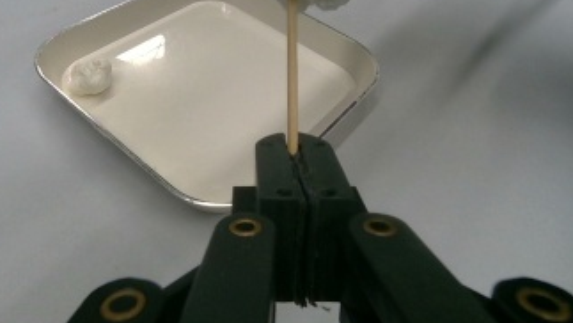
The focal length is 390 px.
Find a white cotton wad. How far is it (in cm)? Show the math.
Pixel: (86, 78)
Endpoints: (86, 61), (86, 94)
Size in pixels = 94 - 61 = 33 px
Physical size: about 1.8 cm
Depth = focal length * physical size / size in pixels = 390 * 1.8 / 33 = 21.3 cm
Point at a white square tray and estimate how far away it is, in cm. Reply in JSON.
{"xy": [190, 41], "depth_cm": 24.7}
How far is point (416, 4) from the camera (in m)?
0.313
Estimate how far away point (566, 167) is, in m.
0.213
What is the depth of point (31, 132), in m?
0.191
